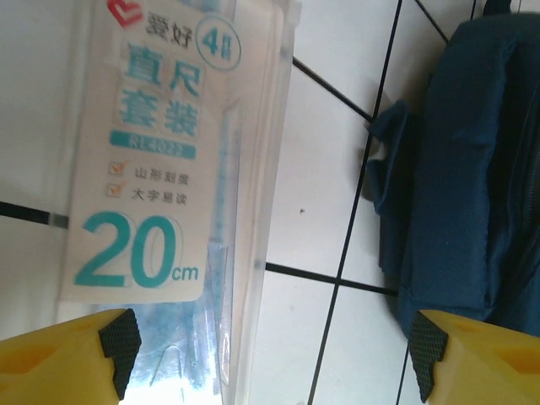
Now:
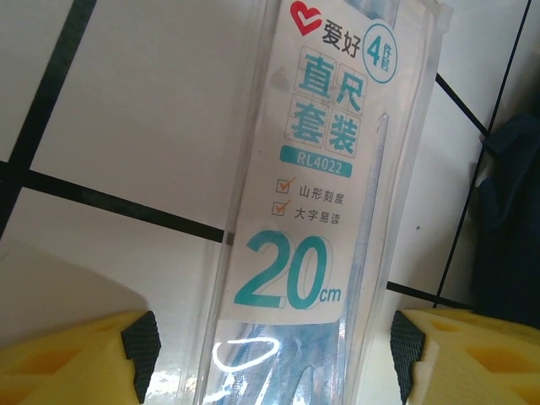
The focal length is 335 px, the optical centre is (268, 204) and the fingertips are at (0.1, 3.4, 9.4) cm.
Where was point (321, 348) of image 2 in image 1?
[185, 328]
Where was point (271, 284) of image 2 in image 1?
[112, 264]
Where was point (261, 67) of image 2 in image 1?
[78, 57]
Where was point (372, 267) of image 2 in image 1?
[244, 249]
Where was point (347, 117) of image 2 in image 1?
[184, 103]
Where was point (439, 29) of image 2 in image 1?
[290, 23]
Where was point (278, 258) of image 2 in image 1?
[118, 238]
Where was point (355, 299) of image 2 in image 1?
[226, 279]
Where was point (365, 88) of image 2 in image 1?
[204, 75]
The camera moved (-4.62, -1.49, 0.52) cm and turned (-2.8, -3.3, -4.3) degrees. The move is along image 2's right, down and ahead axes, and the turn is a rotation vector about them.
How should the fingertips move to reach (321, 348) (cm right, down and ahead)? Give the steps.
Match in image 1: (185, 328)
Lens distortion: small
With the camera's turn undone = (185, 328) rotated by (2.8, 3.3, 4.3) degrees = (198, 303)
Shift in x = 198 - 321 = -123 px
Pixels from centre = 198 - 268 = -70 px
Depth = (focal length * move right - pixels from centre * move ahead) / shift = (335 * (-4.62) - (-70) * 0.52) / (-123) = (-1547.7 - (-36.4)) / (-123) = -1511.3 / (-123) = 12.3 cm
Right of the camera = (x - centre x) * depth / focal length = (321 - 268) * 12.3 / 335 = 1.9 cm
Down from the camera = (y - centre y) * depth / focal length = (348 - 204) * 12.3 / 335 = 5.3 cm
Offset = (right, down, depth) - fingertips = (1.9, 5.3, 12.3) - (0.1, 3.4, 9.4) = (1.8, 1.9, 2.9) cm
Between the fingers? no
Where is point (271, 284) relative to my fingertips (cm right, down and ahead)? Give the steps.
Match in image 1: (112, 264)
Lens distortion: small
With the camera's turn undone = (112, 264) rotated by (2.8, 3.3, 4.3) degrees = (133, 235)
Shift in x = 133 - 271 = -138 px
Pixels from centre = 133 - 268 = -135 px
Depth = (focal length * move right - pixels from centre * move ahead) / shift = (335 * (-4.62) - (-135) * 0.52) / (-138) = (-1547.7 - (-70.2)) / (-138) = -1477.5 / (-138) = 10.7 cm
Right of the camera = (x - centre x) * depth / focal length = (271 - 268) * 10.7 / 335 = 0.1 cm
Down from the camera = (y - centre y) * depth / focal length = (284 - 204) * 10.7 / 335 = 2.6 cm
Offset = (right, down, depth) - fingertips = (0.1, 2.6, 10.7) - (0.1, 3.4, 9.4) = (0.0, -0.8, 1.3) cm
Between the fingers? no
